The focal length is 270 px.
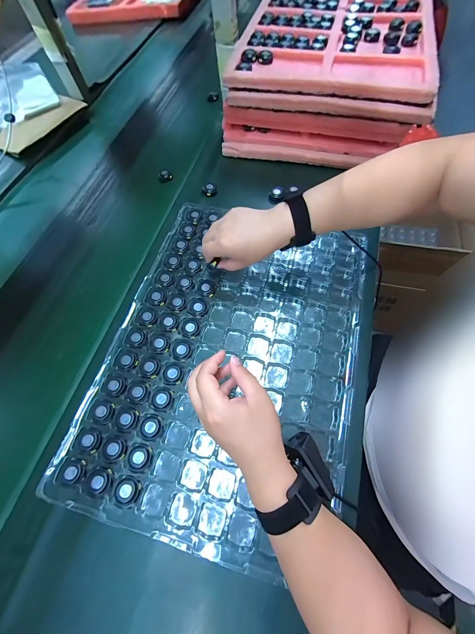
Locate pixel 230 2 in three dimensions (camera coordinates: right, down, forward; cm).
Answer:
(-1.3, -63.0, 55.1)

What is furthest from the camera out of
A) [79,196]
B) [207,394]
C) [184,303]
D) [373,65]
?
[79,196]

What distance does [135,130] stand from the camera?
0.751 meters

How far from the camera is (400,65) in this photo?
19.81 inches

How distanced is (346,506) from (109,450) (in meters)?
0.303

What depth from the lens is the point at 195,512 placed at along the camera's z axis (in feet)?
1.041

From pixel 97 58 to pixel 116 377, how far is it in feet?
5.324

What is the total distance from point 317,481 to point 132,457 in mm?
228

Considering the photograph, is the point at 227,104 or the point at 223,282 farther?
the point at 227,104

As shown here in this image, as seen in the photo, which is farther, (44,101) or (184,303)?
(44,101)

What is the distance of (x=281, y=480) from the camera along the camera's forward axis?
24.8cm

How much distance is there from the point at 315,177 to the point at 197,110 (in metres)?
0.425

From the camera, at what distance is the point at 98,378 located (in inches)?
15.37

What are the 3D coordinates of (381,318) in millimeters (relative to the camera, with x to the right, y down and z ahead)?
(587, 12, 1064)

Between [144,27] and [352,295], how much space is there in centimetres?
140.1

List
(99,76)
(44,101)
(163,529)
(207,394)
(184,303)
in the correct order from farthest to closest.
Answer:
1. (99,76)
2. (44,101)
3. (184,303)
4. (163,529)
5. (207,394)

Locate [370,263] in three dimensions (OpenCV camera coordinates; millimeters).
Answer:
(231, -90, 458)

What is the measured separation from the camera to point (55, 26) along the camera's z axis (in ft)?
2.243

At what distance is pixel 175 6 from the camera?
41.41 inches

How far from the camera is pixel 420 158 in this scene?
30.3cm

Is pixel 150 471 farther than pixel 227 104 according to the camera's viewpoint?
No

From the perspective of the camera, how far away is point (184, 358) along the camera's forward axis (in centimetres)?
39.5

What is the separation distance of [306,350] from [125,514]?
1.019 ft
